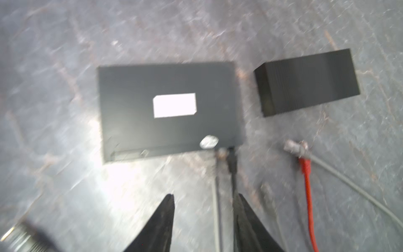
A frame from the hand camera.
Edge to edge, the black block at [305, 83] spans 2.5 in.
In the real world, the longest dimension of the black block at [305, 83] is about 5.6 in.
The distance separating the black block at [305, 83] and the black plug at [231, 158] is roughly 5.4 in.
